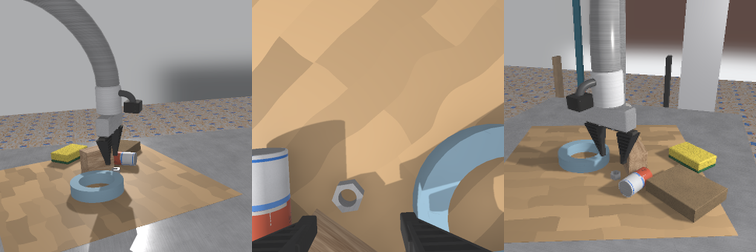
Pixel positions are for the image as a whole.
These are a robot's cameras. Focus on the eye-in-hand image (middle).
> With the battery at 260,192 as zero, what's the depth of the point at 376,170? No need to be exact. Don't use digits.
three centimetres
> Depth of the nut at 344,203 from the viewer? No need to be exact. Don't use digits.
fifteen centimetres
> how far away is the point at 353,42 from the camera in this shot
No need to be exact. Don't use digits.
fifteen centimetres
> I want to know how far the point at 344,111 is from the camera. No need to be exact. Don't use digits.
fifteen centimetres
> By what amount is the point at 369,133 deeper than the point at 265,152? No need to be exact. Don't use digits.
two centimetres
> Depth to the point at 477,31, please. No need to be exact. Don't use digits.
fifteen centimetres
